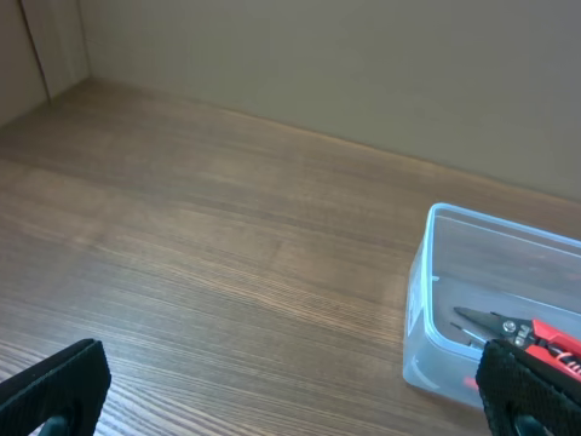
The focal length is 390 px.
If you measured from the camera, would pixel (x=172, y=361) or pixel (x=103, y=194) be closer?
pixel (x=172, y=361)
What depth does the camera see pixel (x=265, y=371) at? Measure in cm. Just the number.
37.3
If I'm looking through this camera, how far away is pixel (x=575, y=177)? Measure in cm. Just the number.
63.8
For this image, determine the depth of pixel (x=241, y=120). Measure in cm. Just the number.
70.5
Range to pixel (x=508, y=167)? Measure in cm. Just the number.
65.9
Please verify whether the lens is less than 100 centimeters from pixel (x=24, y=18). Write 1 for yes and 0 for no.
1
